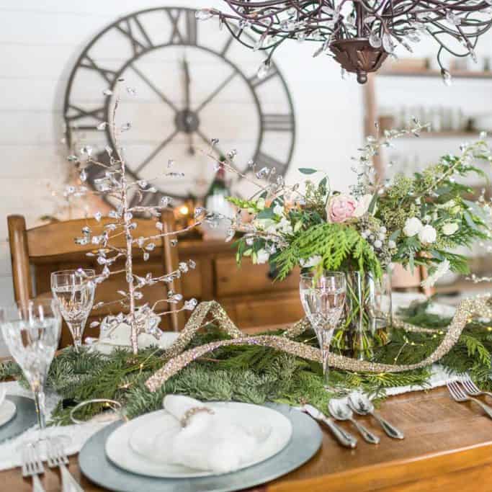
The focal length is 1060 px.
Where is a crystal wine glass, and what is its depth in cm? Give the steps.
Location: (323, 307)
Edges: (323, 273), (326, 383)
Apparent span = sqrt((326 - 323)^2 + (383 - 273)^2) = 110 px
Real span: about 19.0 cm
Depth = focal length * real span / apparent span = 1060 * 19.0 / 110 = 183.1 cm
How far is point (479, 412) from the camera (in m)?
1.739
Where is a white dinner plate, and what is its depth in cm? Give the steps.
Location: (163, 420)
Edges: (106, 452), (290, 426)
Apparent span = sqrt((290 - 106)^2 + (452 - 426)^2) = 186 px
Real span: about 28.1 cm
Depth = focal length * real span / apparent span = 1060 * 28.1 / 186 = 160.1 cm
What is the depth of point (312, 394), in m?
1.790
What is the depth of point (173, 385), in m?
1.776
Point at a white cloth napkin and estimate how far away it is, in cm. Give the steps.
Location: (197, 439)
Edges: (135, 433), (256, 444)
Apparent span = sqrt((256 - 135)^2 + (444 - 433)^2) = 121 px
Real span: about 17.6 cm
Depth = focal length * real span / apparent span = 1060 * 17.6 / 121 = 154.2 cm
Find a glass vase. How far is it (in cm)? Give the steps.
Location: (365, 315)
Edges: (358, 359), (372, 274)
Apparent span = sqrt((372 - 358)^2 + (359 - 274)^2) = 86 px
Real span: about 16.0 cm
Depth = focal length * real span / apparent span = 1060 * 16.0 / 86 = 197.2 cm
